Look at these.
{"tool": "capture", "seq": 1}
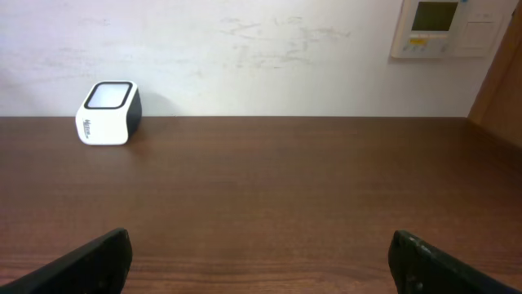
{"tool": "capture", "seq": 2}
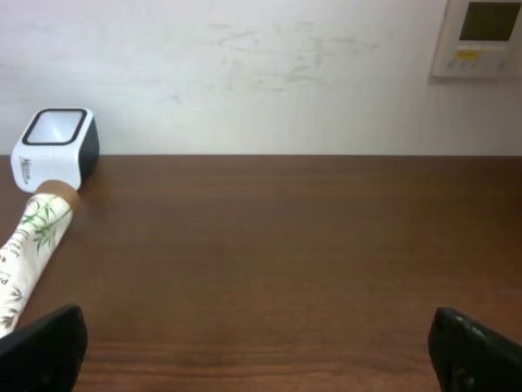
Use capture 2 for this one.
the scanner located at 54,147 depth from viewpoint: 18.6in
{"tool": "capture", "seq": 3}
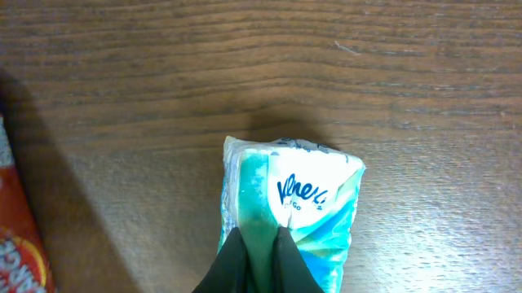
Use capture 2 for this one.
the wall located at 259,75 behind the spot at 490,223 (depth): 4.4in
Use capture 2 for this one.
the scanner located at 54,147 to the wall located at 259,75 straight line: 12.8in
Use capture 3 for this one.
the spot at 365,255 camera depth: 4.7in
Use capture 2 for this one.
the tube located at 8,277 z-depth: 11.7in
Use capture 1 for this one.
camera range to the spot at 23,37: 20.9in
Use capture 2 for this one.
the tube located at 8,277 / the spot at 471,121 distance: 28.5in
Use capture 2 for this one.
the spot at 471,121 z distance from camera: 25.4in
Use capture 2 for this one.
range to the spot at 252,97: 23.4in
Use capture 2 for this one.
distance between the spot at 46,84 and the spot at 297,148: 17.0in
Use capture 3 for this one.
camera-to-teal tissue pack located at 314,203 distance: 3.6in
